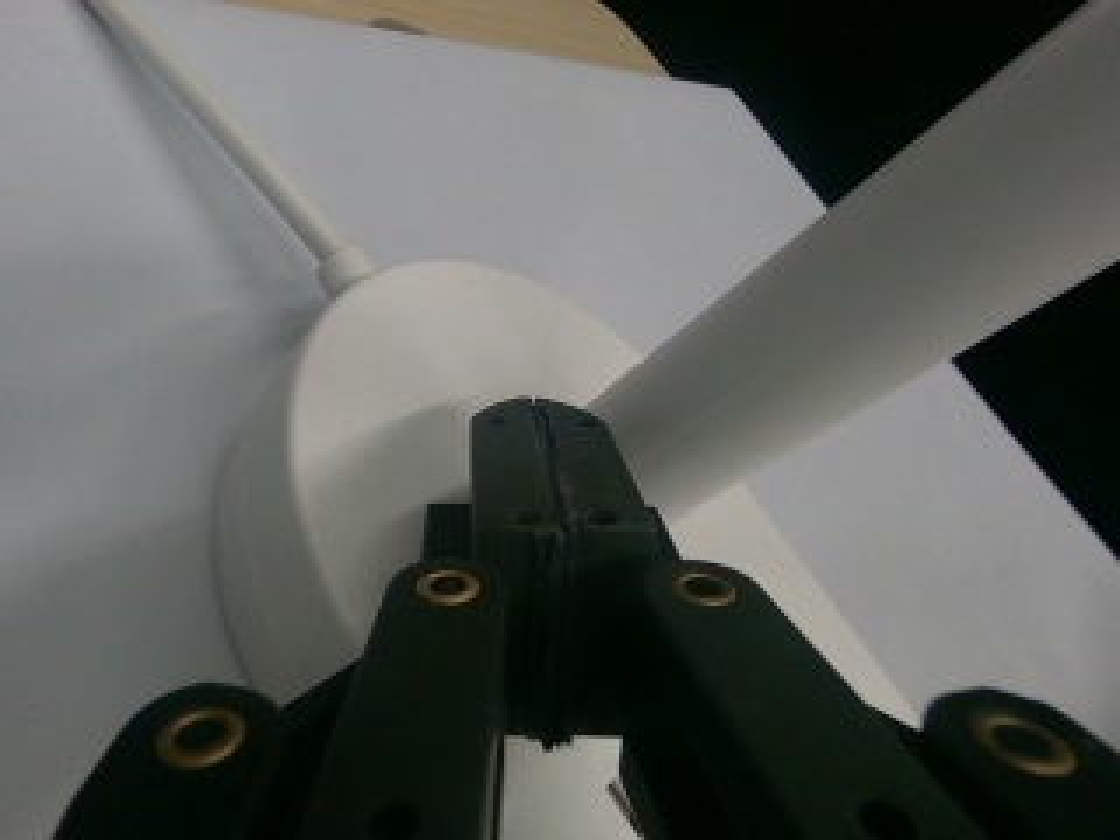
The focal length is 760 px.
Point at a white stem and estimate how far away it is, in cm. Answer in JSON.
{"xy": [1051, 176], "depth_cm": 7.0}
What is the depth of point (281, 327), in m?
0.150
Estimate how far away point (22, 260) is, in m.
0.124
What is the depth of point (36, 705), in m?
0.093
